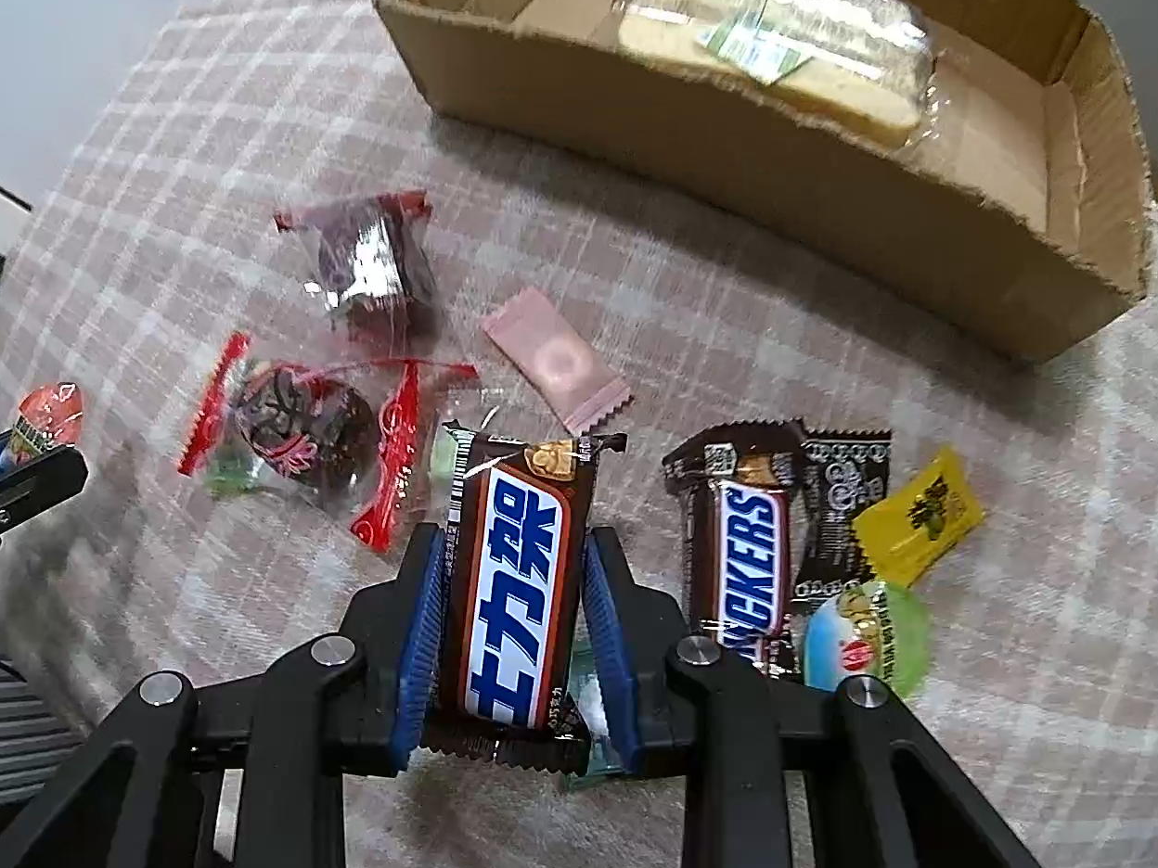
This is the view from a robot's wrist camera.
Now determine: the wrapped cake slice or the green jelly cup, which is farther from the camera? The wrapped cake slice
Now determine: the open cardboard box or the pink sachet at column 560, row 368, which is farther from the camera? The pink sachet
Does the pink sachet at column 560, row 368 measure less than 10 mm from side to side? No
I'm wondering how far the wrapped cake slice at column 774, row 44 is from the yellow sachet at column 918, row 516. 149 mm
